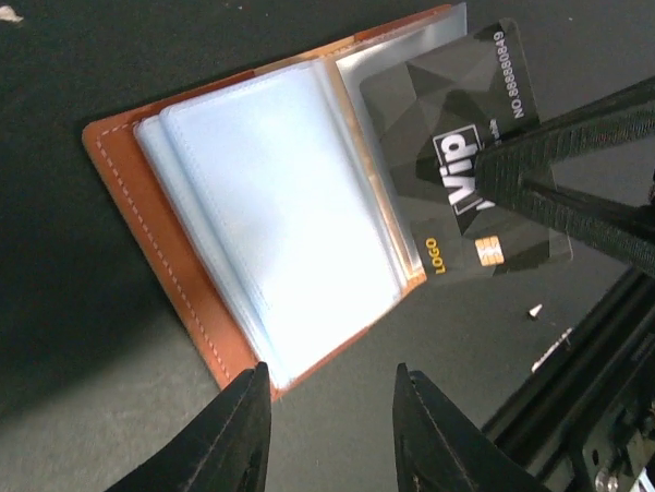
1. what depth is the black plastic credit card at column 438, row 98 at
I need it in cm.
approximately 14.6 centimeters
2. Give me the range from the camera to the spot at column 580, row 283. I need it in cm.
approximately 26.2 centimeters
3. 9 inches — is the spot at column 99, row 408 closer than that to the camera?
yes
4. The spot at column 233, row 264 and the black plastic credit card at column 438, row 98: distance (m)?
approximately 0.089 meters
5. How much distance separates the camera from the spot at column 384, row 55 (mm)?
approximately 155 millimeters
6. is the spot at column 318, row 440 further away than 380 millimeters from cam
no
